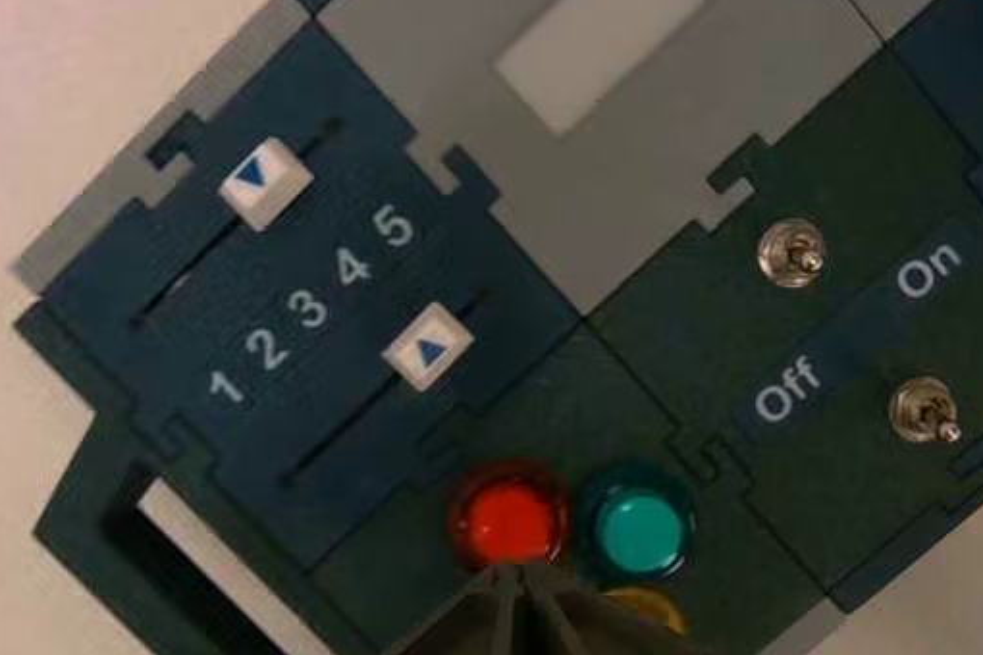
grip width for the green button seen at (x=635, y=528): 2.2 centimeters
